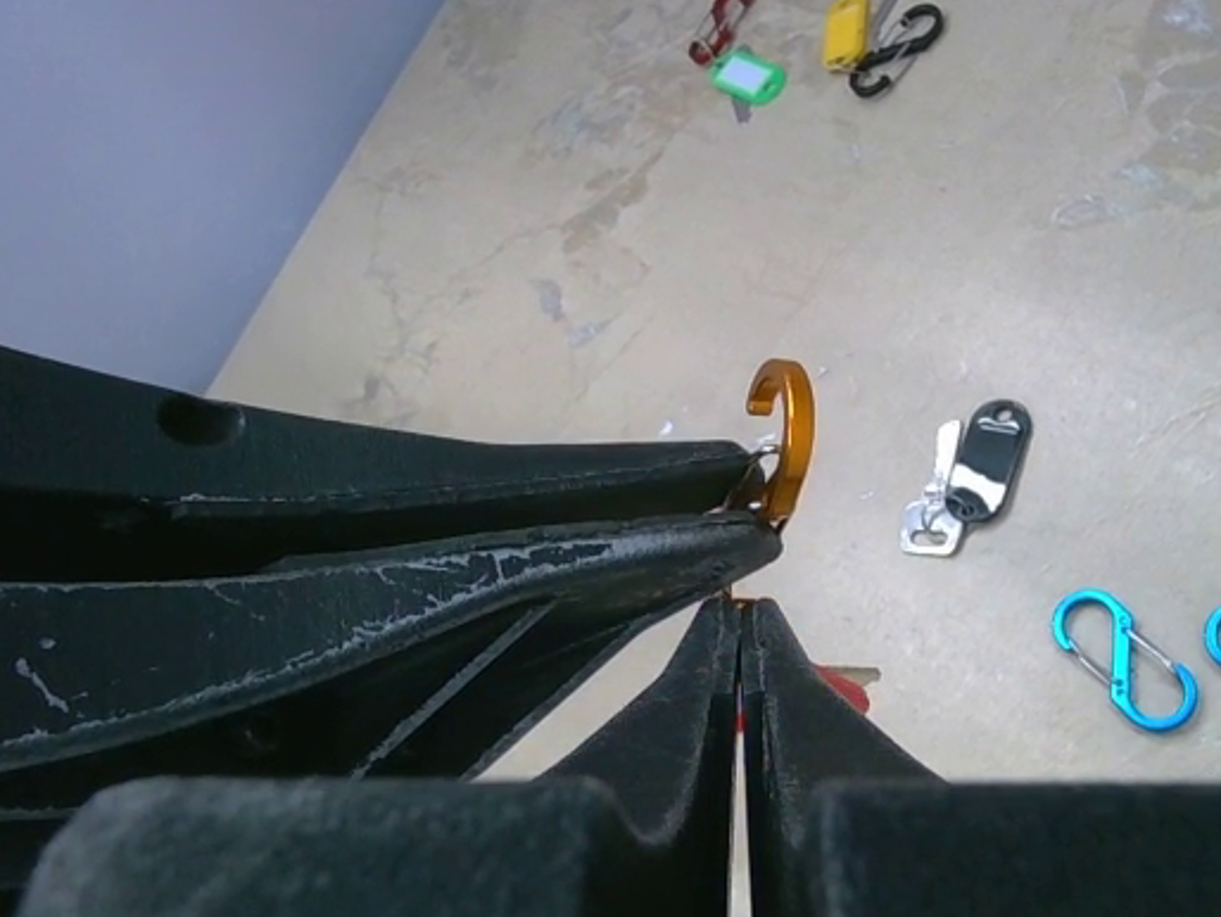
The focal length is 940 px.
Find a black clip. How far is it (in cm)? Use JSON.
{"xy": [899, 48], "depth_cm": 42.1}
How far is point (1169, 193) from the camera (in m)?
0.336
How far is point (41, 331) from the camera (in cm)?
60.9
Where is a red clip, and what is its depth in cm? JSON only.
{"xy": [718, 29], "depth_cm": 49.5}
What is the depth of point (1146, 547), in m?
0.301
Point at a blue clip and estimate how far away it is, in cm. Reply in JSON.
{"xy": [1120, 682], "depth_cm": 28.7}
